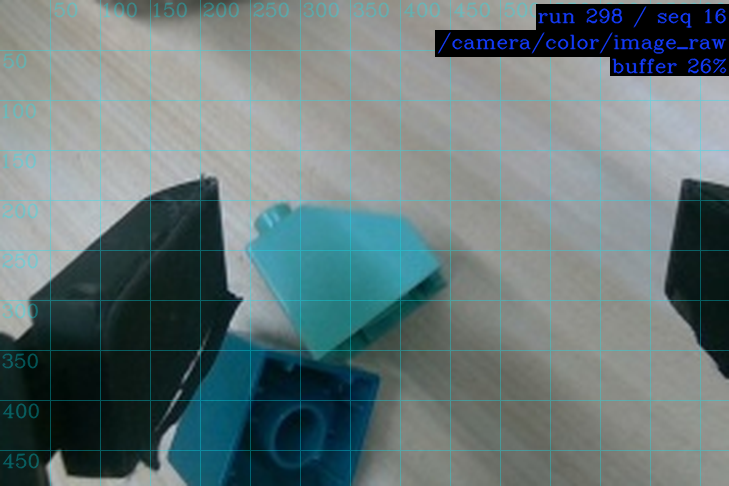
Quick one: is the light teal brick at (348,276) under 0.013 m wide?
no
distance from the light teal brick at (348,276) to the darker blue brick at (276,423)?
0.035 m
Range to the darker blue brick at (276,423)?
The darker blue brick at (276,423) sits about 0.121 m away.
